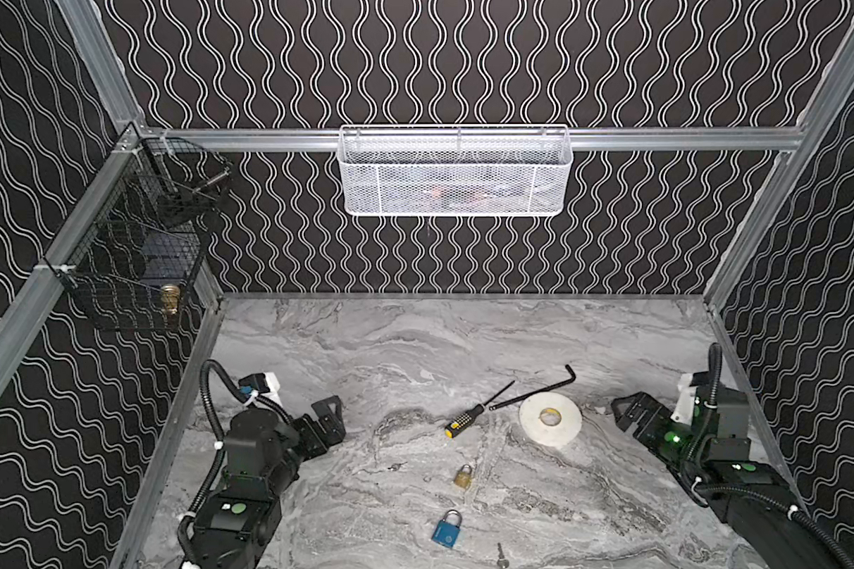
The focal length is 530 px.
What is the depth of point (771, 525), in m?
0.540
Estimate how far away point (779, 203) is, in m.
1.026
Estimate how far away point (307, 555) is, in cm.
85.9
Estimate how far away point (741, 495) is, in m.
0.580
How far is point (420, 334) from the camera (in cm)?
115.4
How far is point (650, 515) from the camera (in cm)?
90.3
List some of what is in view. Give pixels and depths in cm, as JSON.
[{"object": "black hex key", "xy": [568, 368], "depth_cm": 109.6}]
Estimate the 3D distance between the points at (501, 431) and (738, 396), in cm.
43.6
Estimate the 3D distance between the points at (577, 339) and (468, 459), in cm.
38.5
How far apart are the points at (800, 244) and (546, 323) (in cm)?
49.1
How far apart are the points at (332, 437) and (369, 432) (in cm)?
25.2
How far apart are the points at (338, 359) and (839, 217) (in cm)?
94.0
